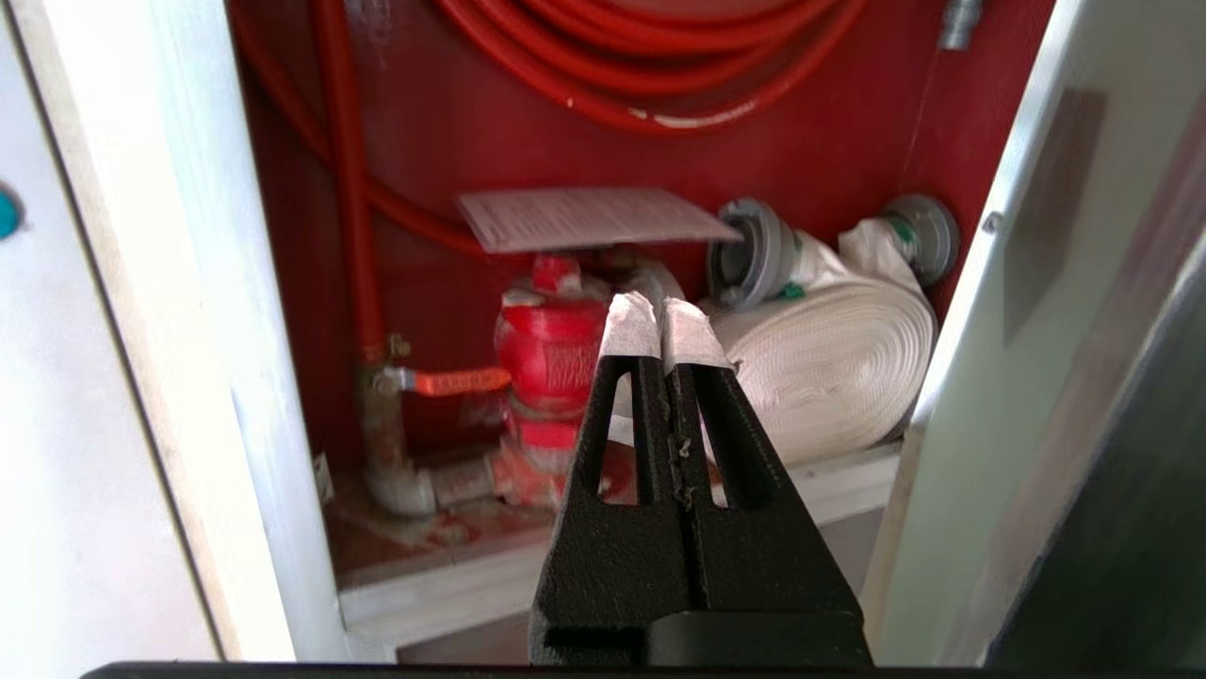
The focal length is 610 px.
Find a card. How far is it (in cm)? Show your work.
Location: (589, 216)
Edge pixels: (467, 223), (708, 213)
Size in pixels = sqrt((708 - 467)^2 + (223 - 213)^2) = 241 px
Actual size ≈ 20.1 cm
Depth = focal length * actual size / size in pixels = 610 * 20.1 / 241 = 50.9 cm
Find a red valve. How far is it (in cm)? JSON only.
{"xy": [552, 349], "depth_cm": 50.2}
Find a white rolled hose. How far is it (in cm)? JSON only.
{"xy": [830, 363], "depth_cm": 64.1}
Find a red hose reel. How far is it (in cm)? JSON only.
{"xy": [651, 82], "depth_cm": 49.4}
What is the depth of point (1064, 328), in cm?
53.6
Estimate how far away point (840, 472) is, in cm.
65.5
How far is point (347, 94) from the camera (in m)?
0.414
